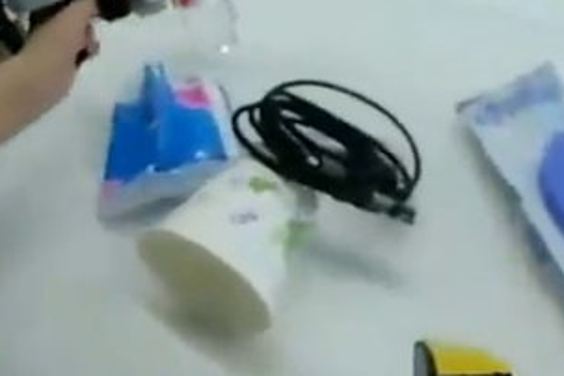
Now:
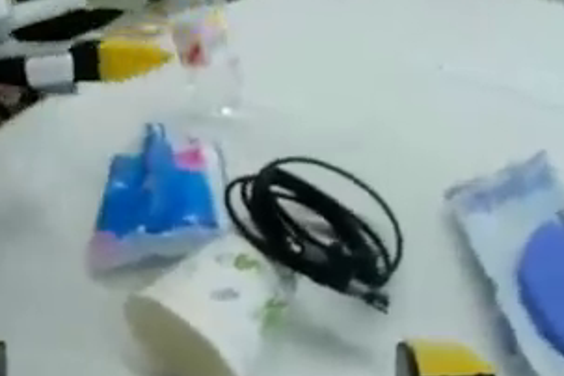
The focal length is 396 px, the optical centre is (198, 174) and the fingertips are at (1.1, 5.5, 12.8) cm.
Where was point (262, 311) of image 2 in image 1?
[284, 231]
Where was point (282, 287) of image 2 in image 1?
[302, 206]
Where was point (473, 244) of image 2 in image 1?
[491, 155]
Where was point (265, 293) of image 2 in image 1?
[285, 213]
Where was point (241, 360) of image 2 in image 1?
[266, 283]
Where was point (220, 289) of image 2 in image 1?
[239, 212]
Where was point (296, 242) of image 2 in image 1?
[313, 156]
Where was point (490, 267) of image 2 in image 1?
[511, 176]
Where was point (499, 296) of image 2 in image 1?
[524, 205]
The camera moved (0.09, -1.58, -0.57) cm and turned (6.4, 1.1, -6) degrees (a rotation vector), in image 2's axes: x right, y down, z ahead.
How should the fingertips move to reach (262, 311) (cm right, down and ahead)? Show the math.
Match in image 1: (284, 231)
Lens distortion: too large to triangulate
Estimated depth ≈ 17.4 cm
Right of the camera ≈ 3.0 cm
Down from the camera ≈ 6.3 cm
From the fingertips = (right, down, depth) - fingertips = (3.0, 6.3, 17.4) - (1.1, 5.5, 12.8) = (1.9, 0.8, 4.6) cm
Between the fingers? no
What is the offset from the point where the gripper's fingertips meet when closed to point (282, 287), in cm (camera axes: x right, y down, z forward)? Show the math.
Match in image 1: (302, 206)
Lens distortion: too large to triangulate
Estimated depth ≈ 18.9 cm
Right of the camera ≈ 4.2 cm
Down from the camera ≈ 5.6 cm
From the fingertips = (right, down, depth) - fingertips = (4.2, 5.6, 18.9) - (1.1, 5.5, 12.8) = (3.1, 0.1, 6.1) cm
Between the fingers? no
